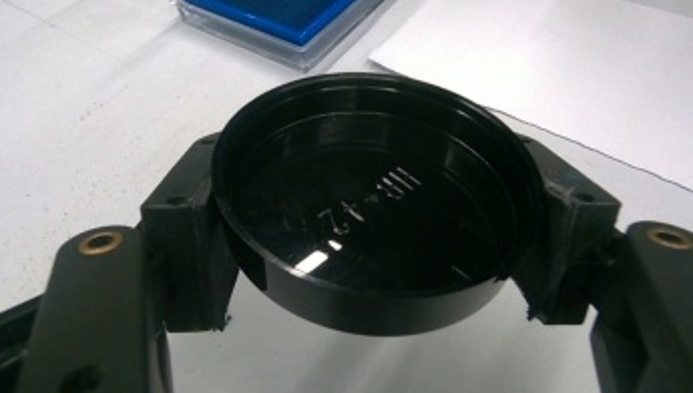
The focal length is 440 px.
sensor-to-spot at pixel (605, 259) distance = 71 millimetres
distance camera to the spot at pixel (294, 207) = 90 millimetres
nearest pick (the spot at pixel (113, 119), the spot at pixel (635, 281)) = the spot at pixel (635, 281)
deeper object, the spot at pixel (559, 363) vs the spot at pixel (657, 181) = the spot at pixel (657, 181)
straight-line distance the spot at pixel (635, 281) to the spot at pixel (113, 119) = 204 millimetres
the spot at pixel (677, 269) camera distance = 60 millimetres
